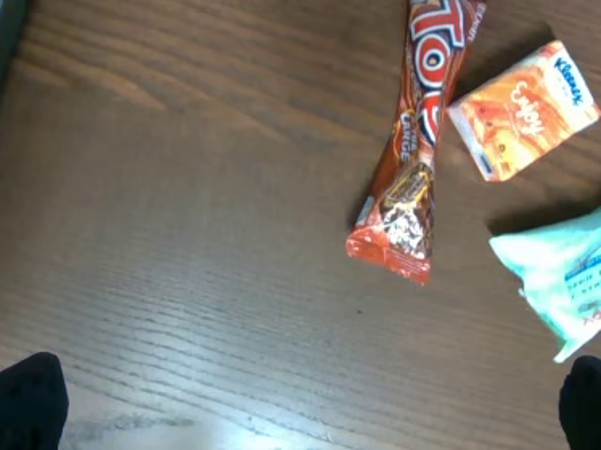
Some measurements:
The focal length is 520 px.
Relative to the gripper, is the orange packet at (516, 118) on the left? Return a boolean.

False

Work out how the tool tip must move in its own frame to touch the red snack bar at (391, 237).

Right by 4.6 cm, down by 7.9 cm, forward by 19.0 cm

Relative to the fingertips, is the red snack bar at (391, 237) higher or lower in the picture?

Higher

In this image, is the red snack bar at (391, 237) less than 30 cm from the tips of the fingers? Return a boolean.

True

